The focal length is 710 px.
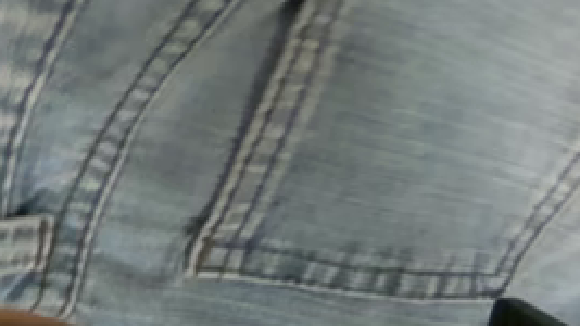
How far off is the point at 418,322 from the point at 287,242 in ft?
0.195

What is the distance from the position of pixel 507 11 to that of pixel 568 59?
0.031 metres

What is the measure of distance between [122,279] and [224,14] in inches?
2.62

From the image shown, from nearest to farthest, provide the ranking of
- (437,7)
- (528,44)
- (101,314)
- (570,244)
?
1. (101,314)
2. (437,7)
3. (528,44)
4. (570,244)

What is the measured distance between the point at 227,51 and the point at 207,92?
1.0 centimetres

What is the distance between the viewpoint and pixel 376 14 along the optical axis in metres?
0.175

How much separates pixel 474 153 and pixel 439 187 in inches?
0.56

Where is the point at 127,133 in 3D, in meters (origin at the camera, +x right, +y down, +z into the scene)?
(-0.035, -0.006, 0.151)

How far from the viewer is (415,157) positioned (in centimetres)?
19.8

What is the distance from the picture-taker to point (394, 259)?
208 mm

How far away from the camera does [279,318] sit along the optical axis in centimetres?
19.6

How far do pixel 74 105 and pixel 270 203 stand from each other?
0.197ft

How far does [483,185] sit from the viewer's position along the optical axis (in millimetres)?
217

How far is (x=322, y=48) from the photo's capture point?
0.169m

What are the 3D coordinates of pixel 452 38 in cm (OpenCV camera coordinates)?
(4.1, -3.3, 19.1)

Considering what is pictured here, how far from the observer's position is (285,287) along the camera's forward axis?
192mm

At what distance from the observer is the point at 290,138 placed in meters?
0.175

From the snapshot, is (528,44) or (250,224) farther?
(528,44)

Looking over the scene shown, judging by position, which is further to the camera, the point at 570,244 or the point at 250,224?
the point at 570,244

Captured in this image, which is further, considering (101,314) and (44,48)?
(101,314)

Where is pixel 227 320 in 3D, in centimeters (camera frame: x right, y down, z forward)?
(-1.7, 4.0, 18.7)

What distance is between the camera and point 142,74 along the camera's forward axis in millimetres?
143

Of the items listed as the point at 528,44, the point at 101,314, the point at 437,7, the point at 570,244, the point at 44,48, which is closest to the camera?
the point at 44,48
